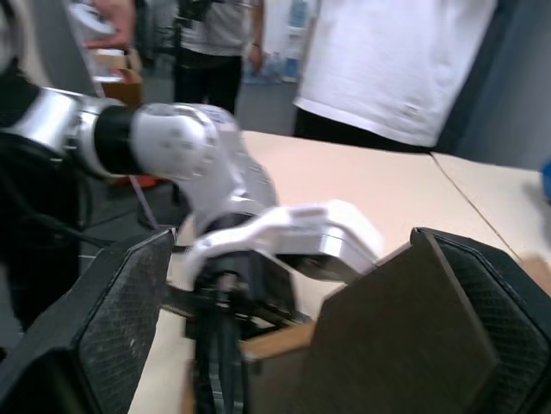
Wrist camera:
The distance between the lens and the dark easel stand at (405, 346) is nine centimetres.
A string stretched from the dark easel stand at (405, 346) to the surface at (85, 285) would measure eight centimetres.
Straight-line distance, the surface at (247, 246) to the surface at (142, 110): fifteen centimetres.
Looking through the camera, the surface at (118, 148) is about twenty-eight centimetres away.
